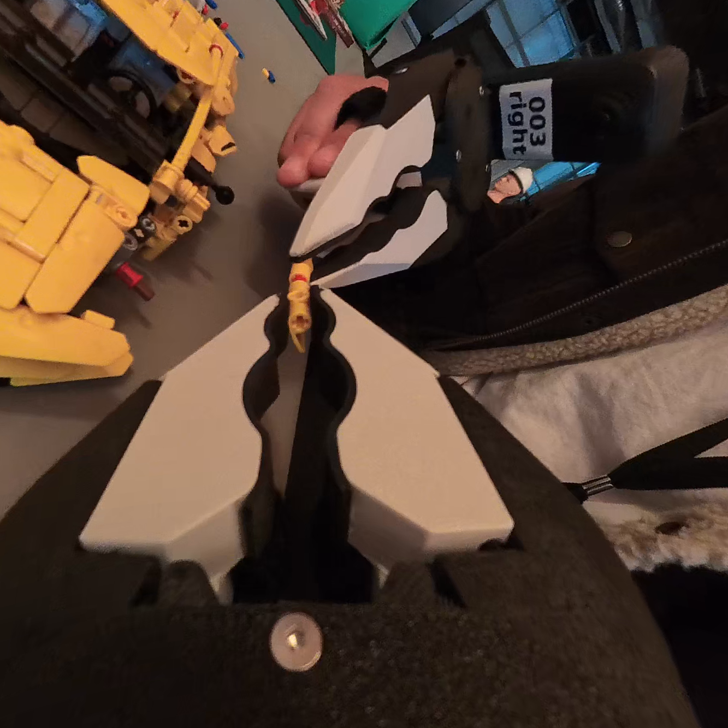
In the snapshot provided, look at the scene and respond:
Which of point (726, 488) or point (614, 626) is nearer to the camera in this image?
point (614, 626)

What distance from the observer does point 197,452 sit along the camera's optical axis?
0.247 feet

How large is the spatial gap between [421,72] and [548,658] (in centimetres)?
20.8

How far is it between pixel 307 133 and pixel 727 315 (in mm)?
270

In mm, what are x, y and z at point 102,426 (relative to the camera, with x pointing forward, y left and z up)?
(78, 50, -11)

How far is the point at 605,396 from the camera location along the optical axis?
0.31m

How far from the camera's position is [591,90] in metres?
0.20

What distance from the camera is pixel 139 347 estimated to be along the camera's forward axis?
0.16m

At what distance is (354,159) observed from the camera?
0.16m

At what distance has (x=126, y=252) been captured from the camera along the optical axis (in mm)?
141

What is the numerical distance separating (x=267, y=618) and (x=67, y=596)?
27 mm

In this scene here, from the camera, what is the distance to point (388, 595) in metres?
0.06

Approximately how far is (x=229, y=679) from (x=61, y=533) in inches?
1.34

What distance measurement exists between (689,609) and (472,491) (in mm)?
233

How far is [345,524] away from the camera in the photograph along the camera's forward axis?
75 millimetres

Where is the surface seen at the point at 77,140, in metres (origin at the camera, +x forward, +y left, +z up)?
(0.120, 0.090, 0.070)

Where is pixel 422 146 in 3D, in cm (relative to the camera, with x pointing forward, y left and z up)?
(19.6, -2.4, 9.9)

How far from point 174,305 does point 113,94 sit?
0.274 ft

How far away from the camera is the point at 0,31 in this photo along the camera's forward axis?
4.18 inches
